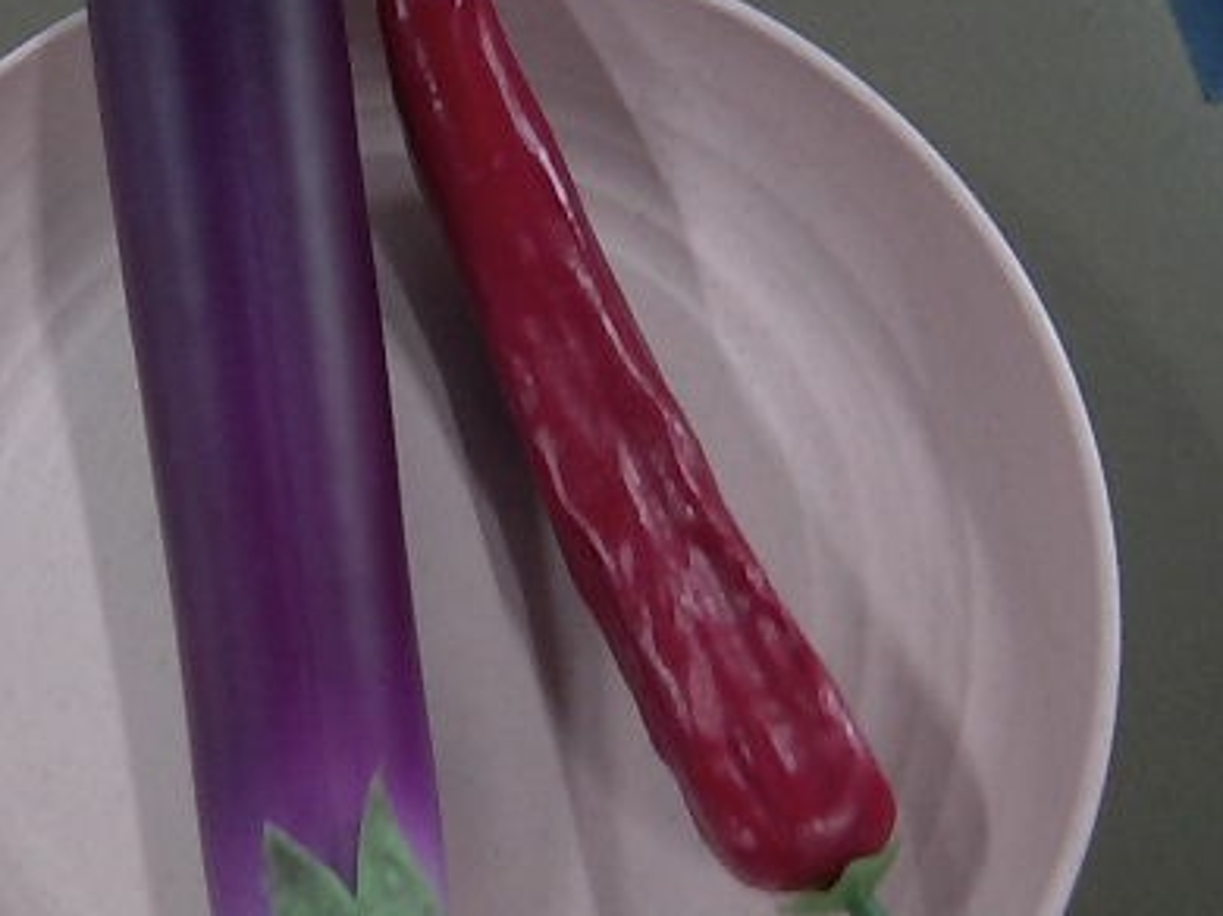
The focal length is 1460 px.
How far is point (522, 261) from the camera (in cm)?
23.0
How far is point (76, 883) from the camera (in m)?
0.252
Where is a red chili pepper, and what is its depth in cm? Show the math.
Location: (622, 475)
Opposite edges: (541, 488), (684, 415)
Size in the image = √((684 − 541)² + (488 − 415)²) = 161 px
True size ≈ 2.4 cm
Depth = focal length × true size ÷ size in the image = 1460 × 2.4 ÷ 161 = 21.8 cm
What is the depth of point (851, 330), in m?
0.243
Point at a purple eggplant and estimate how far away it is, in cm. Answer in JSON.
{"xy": [258, 447], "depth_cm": 21.6}
